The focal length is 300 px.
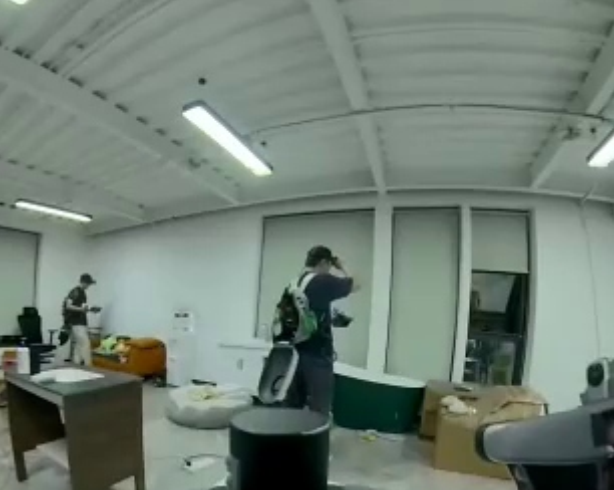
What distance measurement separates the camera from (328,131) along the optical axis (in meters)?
2.938

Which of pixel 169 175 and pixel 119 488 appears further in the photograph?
pixel 169 175

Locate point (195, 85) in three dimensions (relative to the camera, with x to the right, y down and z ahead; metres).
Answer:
(-0.817, -1.286, 2.289)

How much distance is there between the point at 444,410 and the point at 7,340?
605.6 centimetres

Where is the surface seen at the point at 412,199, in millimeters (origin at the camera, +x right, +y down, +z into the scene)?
(1240, -566, 3672)

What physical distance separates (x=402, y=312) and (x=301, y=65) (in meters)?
2.687

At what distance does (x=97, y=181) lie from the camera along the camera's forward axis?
366.8 cm

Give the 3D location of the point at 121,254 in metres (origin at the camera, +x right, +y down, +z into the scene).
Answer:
(-3.245, 0.004, 4.851)

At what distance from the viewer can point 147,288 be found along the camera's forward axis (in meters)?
4.478

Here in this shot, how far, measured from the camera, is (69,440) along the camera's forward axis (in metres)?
0.854

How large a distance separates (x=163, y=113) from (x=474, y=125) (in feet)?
8.728

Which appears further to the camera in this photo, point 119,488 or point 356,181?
point 356,181

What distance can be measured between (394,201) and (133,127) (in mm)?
2872

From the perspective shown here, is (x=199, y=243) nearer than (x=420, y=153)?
No

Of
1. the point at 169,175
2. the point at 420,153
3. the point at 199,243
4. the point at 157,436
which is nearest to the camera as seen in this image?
the point at 157,436

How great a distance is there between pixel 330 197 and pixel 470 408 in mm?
2865

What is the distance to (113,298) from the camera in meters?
4.692

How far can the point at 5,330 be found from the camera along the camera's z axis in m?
3.344

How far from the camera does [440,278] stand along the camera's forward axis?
344.9 cm

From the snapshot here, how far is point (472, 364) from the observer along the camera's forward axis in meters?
3.116

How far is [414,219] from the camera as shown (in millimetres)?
3709

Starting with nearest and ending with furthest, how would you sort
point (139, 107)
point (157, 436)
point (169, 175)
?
point (157, 436)
point (139, 107)
point (169, 175)

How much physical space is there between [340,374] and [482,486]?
1594 millimetres
